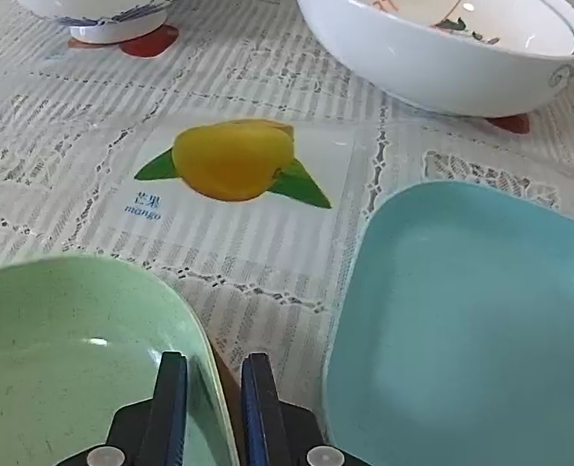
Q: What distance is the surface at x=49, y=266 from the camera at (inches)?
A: Estimated at 5.4in.
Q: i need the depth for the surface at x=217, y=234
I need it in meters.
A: Its depth is about 0.200m.
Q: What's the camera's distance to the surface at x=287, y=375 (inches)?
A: Looks like 6.4in.
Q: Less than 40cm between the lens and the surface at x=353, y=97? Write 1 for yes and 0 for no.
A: 1
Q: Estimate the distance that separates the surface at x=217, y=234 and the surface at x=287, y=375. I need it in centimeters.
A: Looks like 6.9cm.
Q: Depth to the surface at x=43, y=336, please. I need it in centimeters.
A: The surface at x=43, y=336 sits about 13.7cm away.
